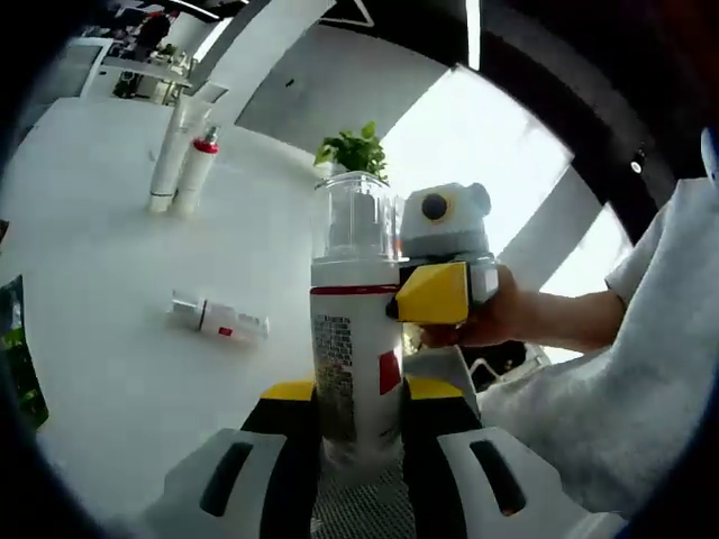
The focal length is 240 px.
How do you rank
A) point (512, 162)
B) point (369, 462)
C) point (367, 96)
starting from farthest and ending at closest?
point (367, 96), point (512, 162), point (369, 462)

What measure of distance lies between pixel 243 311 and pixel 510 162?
8.999ft

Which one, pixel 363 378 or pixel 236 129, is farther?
pixel 236 129

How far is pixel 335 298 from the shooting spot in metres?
0.079

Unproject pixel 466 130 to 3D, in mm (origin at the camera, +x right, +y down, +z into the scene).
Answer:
(1112, -1500, 2096)

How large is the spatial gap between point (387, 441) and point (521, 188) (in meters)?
2.757

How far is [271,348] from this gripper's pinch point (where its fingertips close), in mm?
188

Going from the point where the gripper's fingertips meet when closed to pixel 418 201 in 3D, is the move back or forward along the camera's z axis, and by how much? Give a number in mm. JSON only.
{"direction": "forward", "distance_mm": 70}

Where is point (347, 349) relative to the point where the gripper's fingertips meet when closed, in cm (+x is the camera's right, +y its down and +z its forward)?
(-0.3, -2.3, -4.7)

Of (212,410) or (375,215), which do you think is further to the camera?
(212,410)

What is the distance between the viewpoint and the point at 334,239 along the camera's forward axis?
0.270 ft

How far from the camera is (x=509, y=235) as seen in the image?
7.208 feet

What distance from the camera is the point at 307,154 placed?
152.6 centimetres

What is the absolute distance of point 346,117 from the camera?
2.366 m

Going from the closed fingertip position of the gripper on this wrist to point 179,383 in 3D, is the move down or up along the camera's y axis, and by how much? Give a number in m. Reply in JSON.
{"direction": "down", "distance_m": 0.056}

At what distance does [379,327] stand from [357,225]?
0.036 meters

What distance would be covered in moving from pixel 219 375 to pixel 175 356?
5.1cm

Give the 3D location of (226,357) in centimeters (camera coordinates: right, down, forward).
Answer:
(-14.9, 9.6, 21.4)

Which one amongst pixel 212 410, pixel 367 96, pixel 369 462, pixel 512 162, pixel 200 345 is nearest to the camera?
pixel 369 462

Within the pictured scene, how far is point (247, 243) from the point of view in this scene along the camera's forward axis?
0.388m

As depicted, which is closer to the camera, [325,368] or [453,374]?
[325,368]

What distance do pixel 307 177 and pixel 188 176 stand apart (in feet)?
2.581

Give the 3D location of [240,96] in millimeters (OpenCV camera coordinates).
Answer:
(-1434, -2015, 1946)

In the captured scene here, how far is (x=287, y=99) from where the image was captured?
2.409 metres

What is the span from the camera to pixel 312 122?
2.451m

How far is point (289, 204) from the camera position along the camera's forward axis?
639 mm

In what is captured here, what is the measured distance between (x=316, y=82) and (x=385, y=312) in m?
3.303
